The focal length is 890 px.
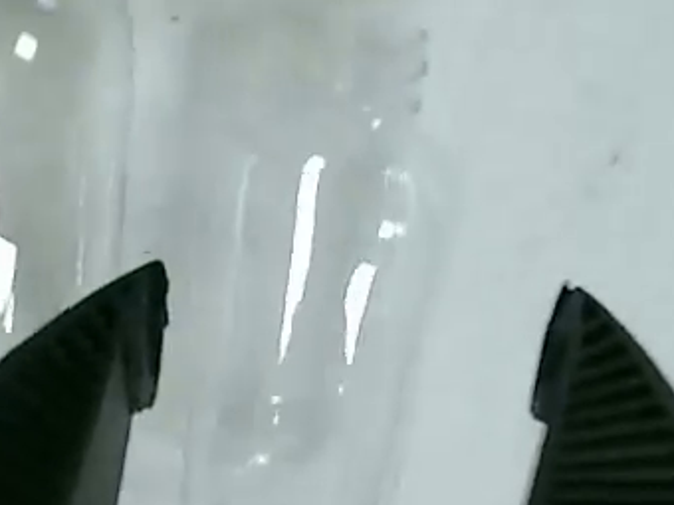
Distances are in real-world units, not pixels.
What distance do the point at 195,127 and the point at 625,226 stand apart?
0.092 m

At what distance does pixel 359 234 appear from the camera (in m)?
0.181

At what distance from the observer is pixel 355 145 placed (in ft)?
0.565

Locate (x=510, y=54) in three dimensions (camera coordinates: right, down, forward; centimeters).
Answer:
(3.2, -3.7, 17.0)

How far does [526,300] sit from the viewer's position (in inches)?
7.72

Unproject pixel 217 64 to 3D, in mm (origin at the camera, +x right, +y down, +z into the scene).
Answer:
(-22, -34, 159)

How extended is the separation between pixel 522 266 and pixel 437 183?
0.092 feet

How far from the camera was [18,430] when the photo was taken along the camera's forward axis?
9.9 cm

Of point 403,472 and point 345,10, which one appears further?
point 403,472

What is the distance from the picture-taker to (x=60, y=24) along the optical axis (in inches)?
5.92

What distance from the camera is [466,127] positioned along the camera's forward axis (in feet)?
0.576

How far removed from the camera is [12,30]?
0.149 m

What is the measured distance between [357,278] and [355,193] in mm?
19

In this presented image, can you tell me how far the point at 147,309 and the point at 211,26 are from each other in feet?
0.187

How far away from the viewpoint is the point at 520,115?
0.176 meters

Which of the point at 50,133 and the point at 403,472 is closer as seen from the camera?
the point at 50,133

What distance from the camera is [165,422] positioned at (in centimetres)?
19.1

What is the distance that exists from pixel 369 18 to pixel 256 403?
0.085 m

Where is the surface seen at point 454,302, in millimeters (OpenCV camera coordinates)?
(25, 10, 193)

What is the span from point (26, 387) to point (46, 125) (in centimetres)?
6.7
